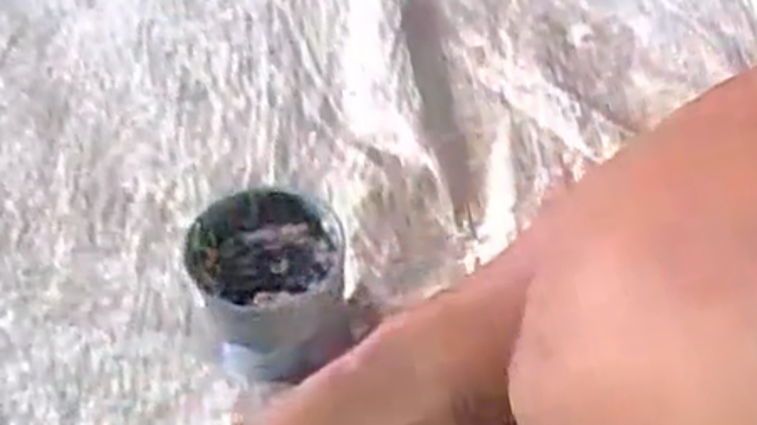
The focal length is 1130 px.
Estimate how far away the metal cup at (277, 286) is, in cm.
70.8
